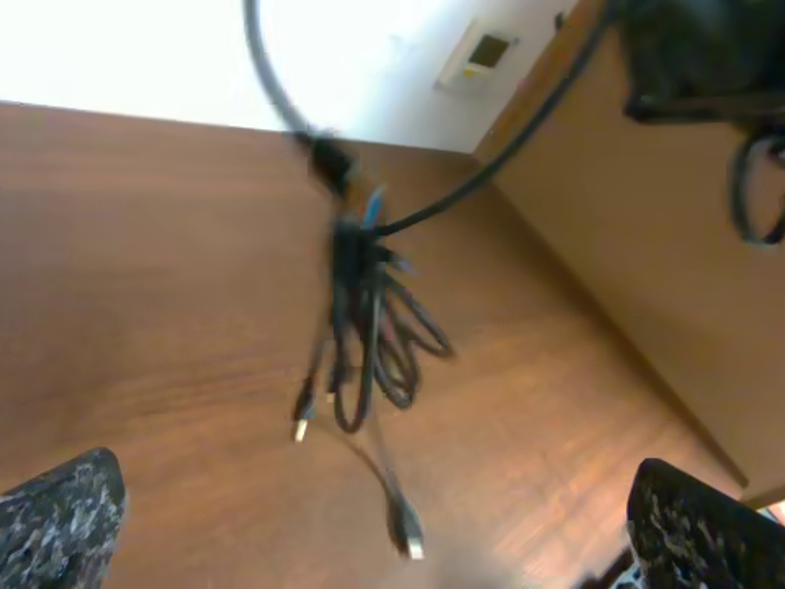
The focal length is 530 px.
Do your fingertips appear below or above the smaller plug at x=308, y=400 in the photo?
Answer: below
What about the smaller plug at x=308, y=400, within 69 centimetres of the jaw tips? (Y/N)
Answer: Y
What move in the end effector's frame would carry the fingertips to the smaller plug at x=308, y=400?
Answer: left by 7.7 centimetres, then down by 24.8 centimetres, then forward by 34.9 centimetres
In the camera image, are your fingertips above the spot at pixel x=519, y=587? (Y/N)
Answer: Y
